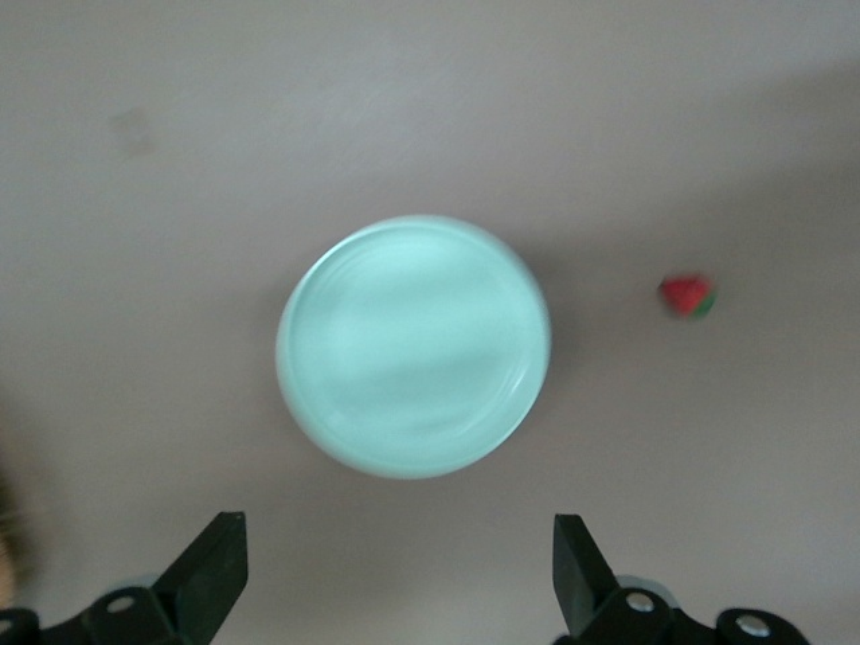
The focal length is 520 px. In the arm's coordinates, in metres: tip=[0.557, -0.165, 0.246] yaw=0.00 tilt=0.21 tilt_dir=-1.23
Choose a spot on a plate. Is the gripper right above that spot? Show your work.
Plate: at (413, 346)
Where the gripper would land: (396, 318)
Error right in the picture ≈ 0.012 m
Error up in the picture ≈ -0.023 m
Picture right, in the arm's axes = (cos(yaw), sin(yaw)) = (cos(0.00), sin(0.00)) = (1.000, 0.000)
Picture up, in the arm's axes = (-sin(yaw), cos(yaw)) = (0.000, 1.000)
Move = error right × picture right + error up × picture up = 0.012 × (1.000, 0.000) + (-0.023) × (0.000, 1.000) = (0.012, -0.023) m
New position = tip + move = (0.557, -0.165) + (0.012, -0.023) = (0.569, -0.188) m
Length of the move = √(0.012² + (-0.023)²) = 0.026 m
Lined up (within 0.02 m)? 0.026 ≥ 0.02, so no
